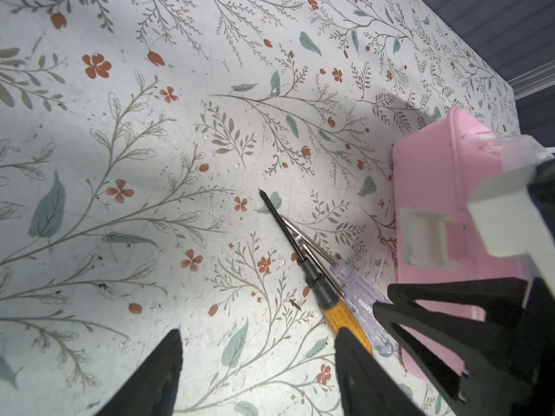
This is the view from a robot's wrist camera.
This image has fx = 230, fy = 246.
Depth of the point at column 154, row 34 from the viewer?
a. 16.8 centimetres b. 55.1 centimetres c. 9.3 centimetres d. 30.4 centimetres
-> a
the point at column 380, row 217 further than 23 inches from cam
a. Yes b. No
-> b
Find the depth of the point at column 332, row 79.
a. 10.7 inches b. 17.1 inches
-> a
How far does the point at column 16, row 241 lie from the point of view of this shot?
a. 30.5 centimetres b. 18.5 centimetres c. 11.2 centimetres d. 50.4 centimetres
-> c
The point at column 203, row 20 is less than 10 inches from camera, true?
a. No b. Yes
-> b
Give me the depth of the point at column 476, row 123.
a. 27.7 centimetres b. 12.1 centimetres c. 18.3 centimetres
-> a
